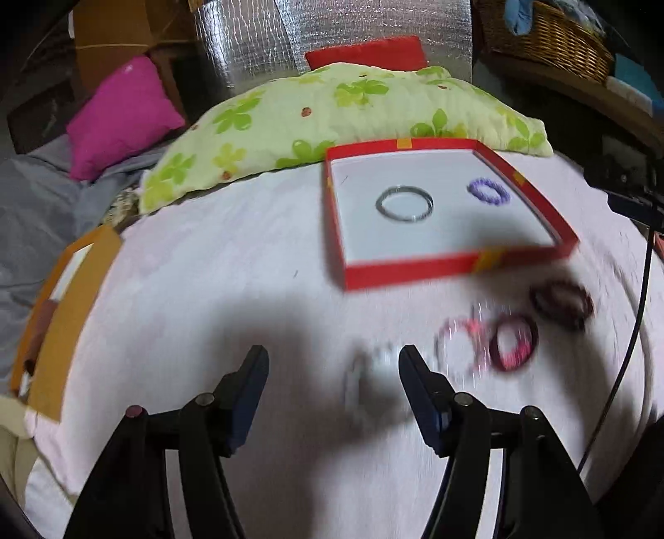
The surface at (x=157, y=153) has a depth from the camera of 49.7 cm.
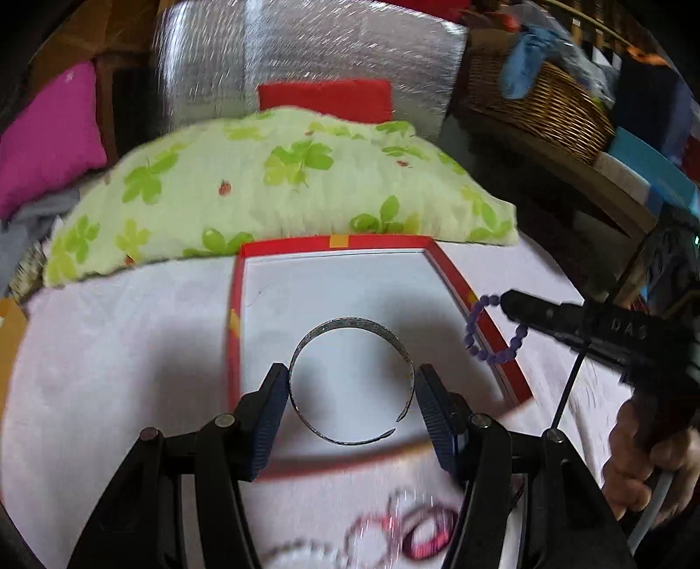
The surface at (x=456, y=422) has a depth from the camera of 7.5 cm.
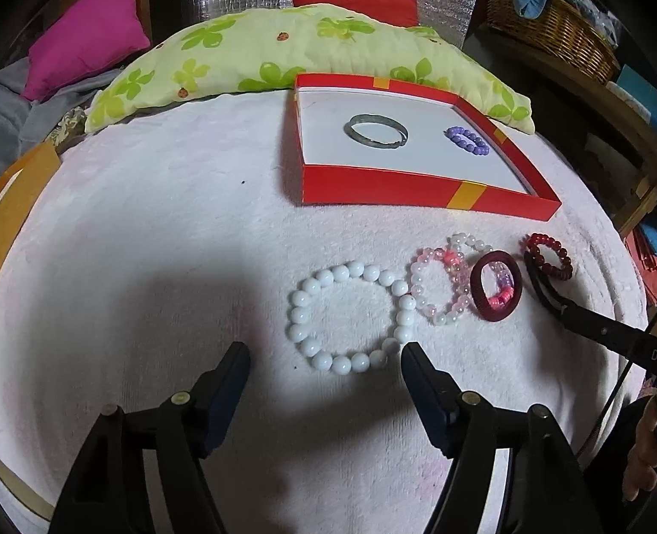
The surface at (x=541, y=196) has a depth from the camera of 21.6 cm.
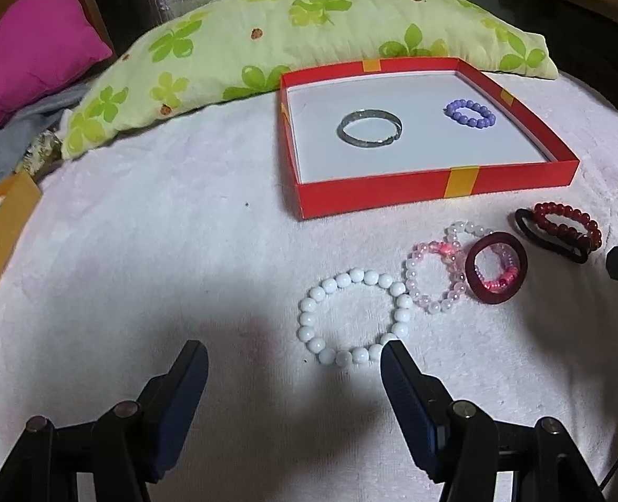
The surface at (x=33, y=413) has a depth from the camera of 16.0 cm.
